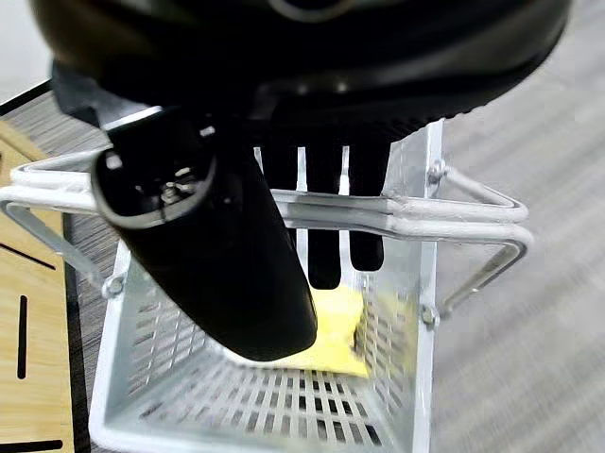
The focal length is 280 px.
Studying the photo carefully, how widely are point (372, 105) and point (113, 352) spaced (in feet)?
0.913

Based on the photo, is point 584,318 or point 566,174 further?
point 566,174

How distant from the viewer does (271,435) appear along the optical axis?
9.74 inches

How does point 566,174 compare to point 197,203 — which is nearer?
point 197,203

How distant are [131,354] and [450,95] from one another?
0.986ft

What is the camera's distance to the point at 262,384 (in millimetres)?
306

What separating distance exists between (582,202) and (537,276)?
236 mm

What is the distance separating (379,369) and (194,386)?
203 mm

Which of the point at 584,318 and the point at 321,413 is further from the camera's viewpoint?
the point at 584,318

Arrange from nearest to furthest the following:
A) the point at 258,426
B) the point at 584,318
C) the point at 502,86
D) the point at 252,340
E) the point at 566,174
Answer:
the point at 502,86
the point at 252,340
the point at 258,426
the point at 584,318
the point at 566,174

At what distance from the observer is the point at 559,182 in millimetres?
695

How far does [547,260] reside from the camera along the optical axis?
0.603 meters

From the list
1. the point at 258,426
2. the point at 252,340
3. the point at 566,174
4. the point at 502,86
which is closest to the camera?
the point at 502,86

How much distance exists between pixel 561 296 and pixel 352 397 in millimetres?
534

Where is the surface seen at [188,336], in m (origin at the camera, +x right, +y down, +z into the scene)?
(-0.124, 0.110, 0.313)

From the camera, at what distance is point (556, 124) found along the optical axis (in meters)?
0.791

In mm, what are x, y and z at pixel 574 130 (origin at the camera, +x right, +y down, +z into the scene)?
(734, -284, 765)

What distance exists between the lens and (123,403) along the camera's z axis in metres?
0.244

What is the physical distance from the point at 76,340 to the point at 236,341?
897 millimetres

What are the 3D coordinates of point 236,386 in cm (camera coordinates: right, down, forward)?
(-6.8, 15.7, 29.8)

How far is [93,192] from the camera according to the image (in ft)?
0.185

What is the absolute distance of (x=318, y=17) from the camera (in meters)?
0.040

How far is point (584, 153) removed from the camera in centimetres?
72.3
